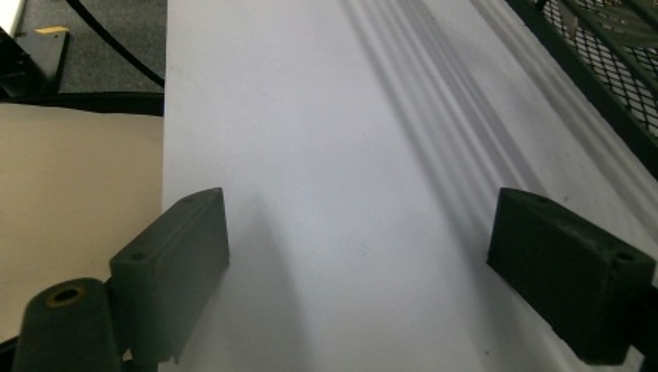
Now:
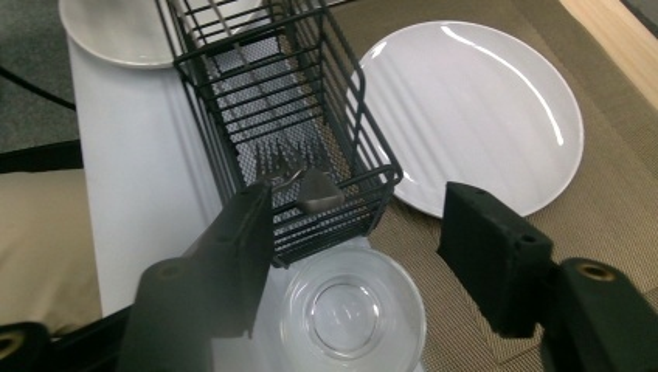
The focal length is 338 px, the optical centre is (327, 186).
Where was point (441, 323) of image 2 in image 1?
out of view
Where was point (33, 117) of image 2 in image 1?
hidden
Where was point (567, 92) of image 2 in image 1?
out of view
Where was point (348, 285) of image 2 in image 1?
out of view
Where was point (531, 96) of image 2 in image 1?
out of view
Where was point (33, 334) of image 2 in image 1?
on the gripper
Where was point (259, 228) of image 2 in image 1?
on the gripper
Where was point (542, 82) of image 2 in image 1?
out of view
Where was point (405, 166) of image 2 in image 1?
out of view
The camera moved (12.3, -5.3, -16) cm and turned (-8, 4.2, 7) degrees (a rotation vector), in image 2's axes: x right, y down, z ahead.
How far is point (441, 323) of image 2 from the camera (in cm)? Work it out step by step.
Same point in image 1: out of view, so can't triangulate
Depth by eye ~ 24.7 cm
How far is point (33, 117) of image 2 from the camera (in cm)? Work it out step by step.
Same point in image 1: hidden, so can't triangulate
Depth by eye ~ 108.6 cm
